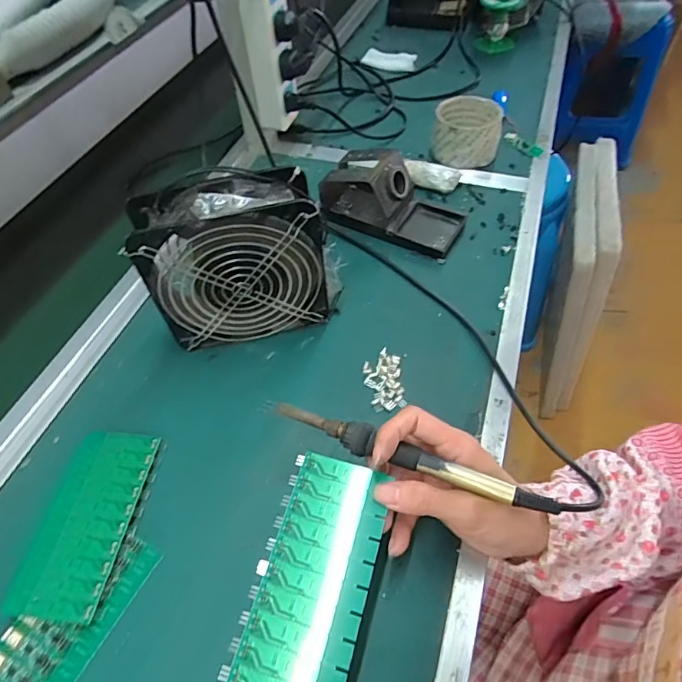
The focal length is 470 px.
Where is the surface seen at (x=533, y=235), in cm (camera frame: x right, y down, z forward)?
(22.2, -12.2, 54.1)

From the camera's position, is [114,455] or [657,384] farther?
[657,384]

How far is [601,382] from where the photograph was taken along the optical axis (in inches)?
58.61

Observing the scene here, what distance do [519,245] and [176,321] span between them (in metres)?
0.38

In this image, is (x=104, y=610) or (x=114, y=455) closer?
(x=104, y=610)

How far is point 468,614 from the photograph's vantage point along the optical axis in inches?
12.51

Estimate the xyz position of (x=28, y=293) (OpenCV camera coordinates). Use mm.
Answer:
(-425, -64, 638)

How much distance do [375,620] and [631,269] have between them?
1703 mm

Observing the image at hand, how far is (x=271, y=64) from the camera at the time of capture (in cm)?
55.5

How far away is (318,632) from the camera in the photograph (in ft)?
0.88

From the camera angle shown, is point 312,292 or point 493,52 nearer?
point 312,292

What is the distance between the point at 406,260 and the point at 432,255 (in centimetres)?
2.9

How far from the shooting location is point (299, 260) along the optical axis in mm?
399

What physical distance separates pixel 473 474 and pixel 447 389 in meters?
0.13

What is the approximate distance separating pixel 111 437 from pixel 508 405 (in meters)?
0.34

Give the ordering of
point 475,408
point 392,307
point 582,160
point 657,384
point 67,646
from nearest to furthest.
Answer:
1. point 67,646
2. point 475,408
3. point 392,307
4. point 582,160
5. point 657,384

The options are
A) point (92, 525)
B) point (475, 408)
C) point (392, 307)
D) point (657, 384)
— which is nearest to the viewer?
point (92, 525)

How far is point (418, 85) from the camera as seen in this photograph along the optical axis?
29.79 inches

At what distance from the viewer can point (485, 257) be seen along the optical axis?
527 mm

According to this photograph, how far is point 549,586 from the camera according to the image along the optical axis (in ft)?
1.06

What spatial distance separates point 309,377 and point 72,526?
0.750 ft

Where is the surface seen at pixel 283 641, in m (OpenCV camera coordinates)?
(-0.032, 0.171, 0.266)

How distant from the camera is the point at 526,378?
134.4cm
